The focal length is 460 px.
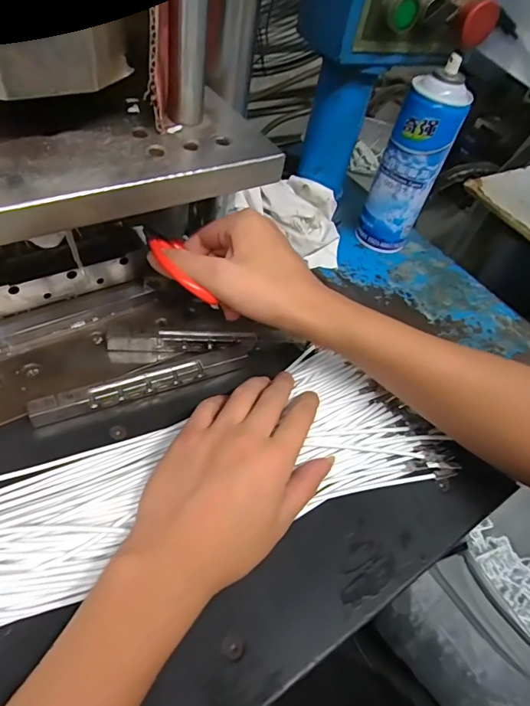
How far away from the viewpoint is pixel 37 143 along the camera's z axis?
28.3cm

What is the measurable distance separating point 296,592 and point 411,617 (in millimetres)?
627

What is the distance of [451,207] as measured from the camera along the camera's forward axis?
4.833 feet

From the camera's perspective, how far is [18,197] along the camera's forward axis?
0.819 ft

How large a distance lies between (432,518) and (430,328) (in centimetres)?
21.9

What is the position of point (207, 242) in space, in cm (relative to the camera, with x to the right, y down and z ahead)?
(-4.6, -9.0, 37.3)

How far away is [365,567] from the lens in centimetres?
33.1

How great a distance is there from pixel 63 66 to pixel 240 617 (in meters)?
0.344

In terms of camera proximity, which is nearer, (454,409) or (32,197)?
(32,197)

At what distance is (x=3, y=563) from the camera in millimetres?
267

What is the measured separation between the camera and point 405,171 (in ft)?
1.616

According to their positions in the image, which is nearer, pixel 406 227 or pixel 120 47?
pixel 120 47

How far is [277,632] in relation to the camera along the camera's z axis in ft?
0.972

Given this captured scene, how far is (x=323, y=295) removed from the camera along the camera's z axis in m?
0.337

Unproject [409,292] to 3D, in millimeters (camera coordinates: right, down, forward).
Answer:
(166, -70, 530)

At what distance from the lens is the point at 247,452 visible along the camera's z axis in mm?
299

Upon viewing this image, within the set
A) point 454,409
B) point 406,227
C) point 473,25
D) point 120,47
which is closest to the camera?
point 120,47

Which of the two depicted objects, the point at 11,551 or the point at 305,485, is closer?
the point at 11,551

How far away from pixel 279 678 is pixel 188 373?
0.226m

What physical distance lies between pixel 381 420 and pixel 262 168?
0.225 meters

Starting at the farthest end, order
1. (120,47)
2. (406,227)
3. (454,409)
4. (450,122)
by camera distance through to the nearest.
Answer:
(406,227), (450,122), (454,409), (120,47)

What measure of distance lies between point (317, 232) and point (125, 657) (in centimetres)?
43.4

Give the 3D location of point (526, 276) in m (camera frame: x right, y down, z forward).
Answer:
(0.574, -0.169, 1.010)
